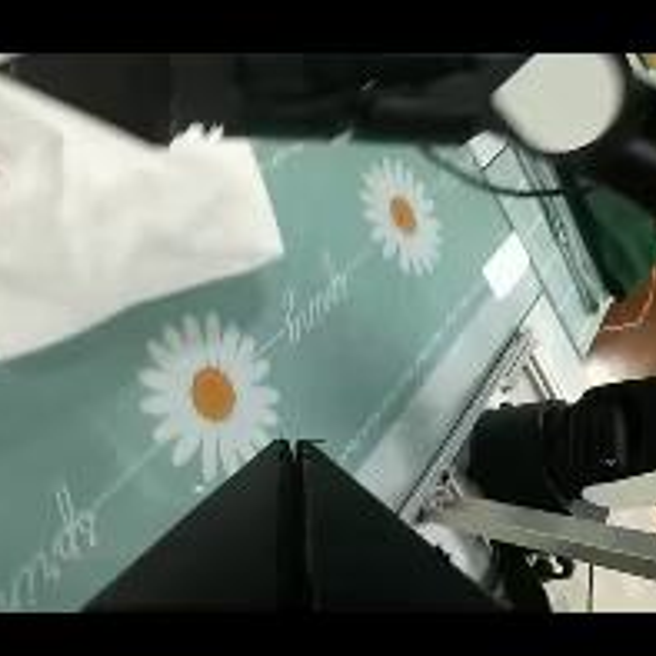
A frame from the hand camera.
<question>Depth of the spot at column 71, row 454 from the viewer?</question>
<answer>0.460 metres</answer>
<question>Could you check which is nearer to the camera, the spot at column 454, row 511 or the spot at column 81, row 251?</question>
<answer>the spot at column 81, row 251</answer>
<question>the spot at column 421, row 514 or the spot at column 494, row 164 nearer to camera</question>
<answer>the spot at column 421, row 514</answer>
